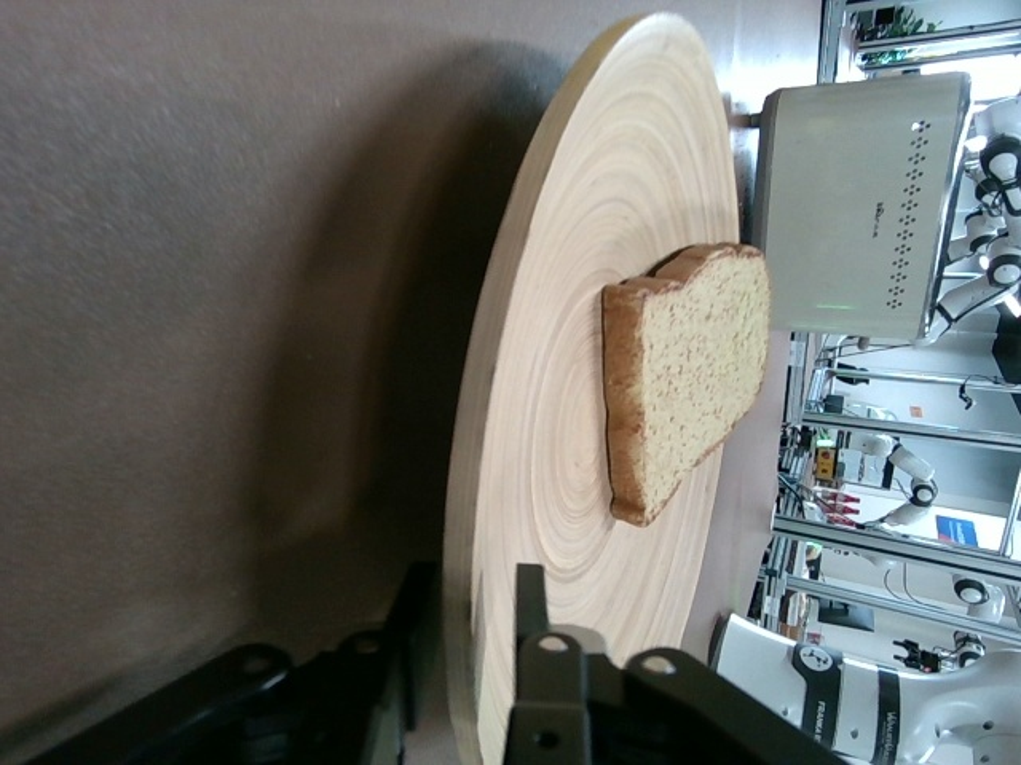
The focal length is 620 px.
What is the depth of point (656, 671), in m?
0.108
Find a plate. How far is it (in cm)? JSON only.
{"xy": [559, 319], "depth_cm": 21.6}
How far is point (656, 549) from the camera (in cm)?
33.5
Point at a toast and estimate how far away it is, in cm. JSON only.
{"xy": [686, 375], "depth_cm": 29.5}
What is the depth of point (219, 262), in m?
0.117
